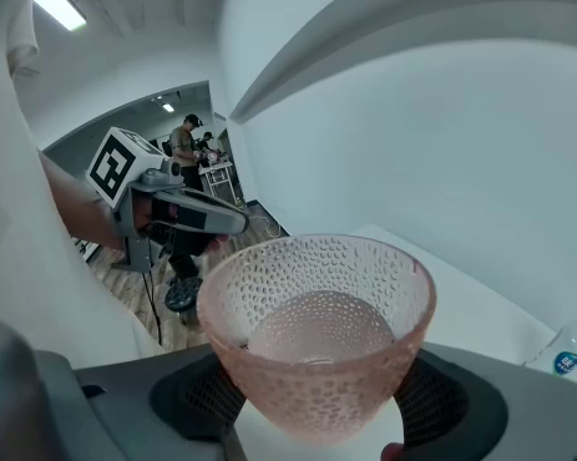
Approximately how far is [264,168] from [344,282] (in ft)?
7.371

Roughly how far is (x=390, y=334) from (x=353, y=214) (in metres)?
0.824

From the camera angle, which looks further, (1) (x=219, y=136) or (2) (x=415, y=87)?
(1) (x=219, y=136)

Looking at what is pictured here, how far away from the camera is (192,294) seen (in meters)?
1.340

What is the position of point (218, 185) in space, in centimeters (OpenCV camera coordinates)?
(-133.7, -87.0, 359.6)

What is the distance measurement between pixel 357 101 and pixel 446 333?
0.759 m

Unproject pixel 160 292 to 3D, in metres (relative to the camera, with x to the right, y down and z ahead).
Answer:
(-1.365, 0.607, 1.789)

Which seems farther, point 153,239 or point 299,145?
point 299,145

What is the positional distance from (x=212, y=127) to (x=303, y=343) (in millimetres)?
5098

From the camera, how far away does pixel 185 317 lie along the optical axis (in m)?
1.397

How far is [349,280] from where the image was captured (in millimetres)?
91

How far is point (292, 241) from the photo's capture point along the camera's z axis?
0.095m

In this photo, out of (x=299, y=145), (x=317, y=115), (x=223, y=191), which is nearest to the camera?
(x=317, y=115)

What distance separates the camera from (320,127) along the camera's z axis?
0.876 meters

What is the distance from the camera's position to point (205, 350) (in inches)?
2.53

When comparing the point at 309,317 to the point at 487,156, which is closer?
the point at 309,317

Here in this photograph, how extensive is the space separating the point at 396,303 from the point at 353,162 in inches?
30.18

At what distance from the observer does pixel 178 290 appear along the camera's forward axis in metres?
1.410

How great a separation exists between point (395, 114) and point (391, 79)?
10.9 cm

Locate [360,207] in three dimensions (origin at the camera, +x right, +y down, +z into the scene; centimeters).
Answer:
(31.1, -10.5, 78.3)

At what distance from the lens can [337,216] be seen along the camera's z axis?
0.997m

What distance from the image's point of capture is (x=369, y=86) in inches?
20.55

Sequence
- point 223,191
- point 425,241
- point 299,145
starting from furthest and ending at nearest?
point 223,191
point 299,145
point 425,241
